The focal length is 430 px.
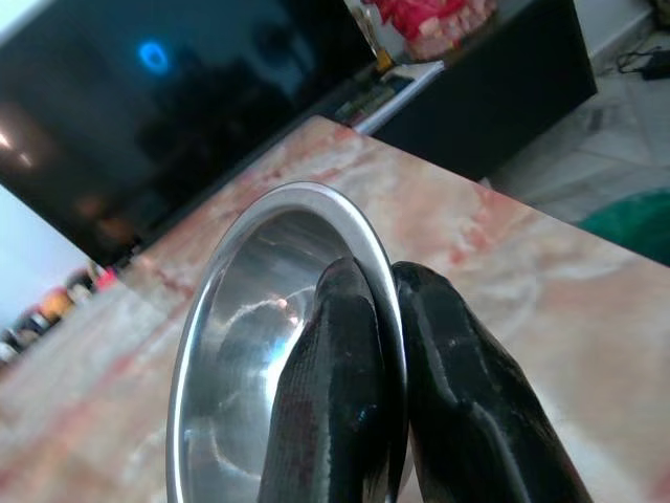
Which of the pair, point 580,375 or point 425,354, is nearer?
point 425,354

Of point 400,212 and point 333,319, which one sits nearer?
point 333,319

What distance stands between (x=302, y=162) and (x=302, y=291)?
0.54 metres

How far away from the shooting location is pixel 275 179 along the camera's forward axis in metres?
0.69

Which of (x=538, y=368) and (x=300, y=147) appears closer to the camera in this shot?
(x=538, y=368)

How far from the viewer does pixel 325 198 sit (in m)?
0.11

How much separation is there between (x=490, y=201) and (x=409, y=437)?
0.909ft

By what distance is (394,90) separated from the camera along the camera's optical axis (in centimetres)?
112.5

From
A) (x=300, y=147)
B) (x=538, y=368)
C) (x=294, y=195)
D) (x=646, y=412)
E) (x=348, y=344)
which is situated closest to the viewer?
(x=348, y=344)

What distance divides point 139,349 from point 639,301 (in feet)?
1.67

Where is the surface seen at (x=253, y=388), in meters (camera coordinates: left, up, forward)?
(0.031, -0.055, 0.163)

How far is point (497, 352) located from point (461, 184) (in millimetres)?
315

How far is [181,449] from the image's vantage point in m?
0.15

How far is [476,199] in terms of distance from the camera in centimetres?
33.3

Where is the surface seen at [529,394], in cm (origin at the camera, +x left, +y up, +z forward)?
(-2.9, -2.2, 6.2)

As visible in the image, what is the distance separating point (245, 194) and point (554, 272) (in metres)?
0.58

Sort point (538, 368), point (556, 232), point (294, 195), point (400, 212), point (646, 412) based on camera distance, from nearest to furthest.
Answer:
point (294, 195) < point (646, 412) < point (538, 368) < point (556, 232) < point (400, 212)

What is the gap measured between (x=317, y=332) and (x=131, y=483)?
0.35 metres

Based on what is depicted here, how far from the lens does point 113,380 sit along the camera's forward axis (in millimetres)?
496

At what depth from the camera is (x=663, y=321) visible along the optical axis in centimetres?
18.5

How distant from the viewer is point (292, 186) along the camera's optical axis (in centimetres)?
13.1

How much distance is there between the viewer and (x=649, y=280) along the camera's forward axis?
203mm

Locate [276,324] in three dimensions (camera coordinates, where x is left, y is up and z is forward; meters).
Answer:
(0.022, -0.031, 0.166)
